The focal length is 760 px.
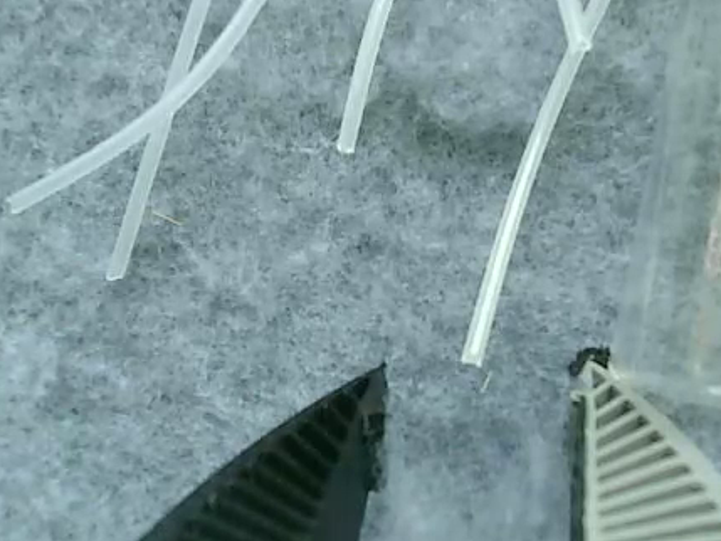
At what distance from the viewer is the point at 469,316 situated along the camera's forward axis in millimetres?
134

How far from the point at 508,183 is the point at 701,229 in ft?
0.110

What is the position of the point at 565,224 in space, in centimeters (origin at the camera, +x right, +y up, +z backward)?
(3.6, 0.8, -13.1)

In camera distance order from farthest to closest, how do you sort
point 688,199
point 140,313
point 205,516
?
point 140,313 > point 688,199 > point 205,516

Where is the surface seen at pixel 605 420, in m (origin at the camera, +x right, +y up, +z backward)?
(0.037, -0.022, -0.111)

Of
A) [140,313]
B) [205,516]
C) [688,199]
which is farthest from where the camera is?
[140,313]

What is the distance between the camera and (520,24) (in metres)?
0.135

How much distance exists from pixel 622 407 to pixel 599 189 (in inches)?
1.55

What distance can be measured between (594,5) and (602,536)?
0.297ft

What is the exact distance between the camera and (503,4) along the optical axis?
13.6 centimetres

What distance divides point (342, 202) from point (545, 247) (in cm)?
3.8

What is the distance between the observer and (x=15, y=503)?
0.151 m

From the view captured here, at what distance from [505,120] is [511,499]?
67 millimetres

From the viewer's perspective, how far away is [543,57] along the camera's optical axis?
0.438 ft

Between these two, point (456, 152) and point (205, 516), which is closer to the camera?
point (205, 516)

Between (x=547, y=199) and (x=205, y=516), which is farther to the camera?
(x=547, y=199)

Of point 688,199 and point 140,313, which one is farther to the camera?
point 140,313

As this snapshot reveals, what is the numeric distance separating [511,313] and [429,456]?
0.029 meters

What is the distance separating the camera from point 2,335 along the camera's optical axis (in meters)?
0.154

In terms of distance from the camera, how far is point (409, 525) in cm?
13.4

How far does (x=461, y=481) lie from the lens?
0.132 meters

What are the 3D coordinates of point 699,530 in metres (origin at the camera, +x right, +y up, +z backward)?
(0.040, -0.031, -0.087)

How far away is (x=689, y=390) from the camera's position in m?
0.125
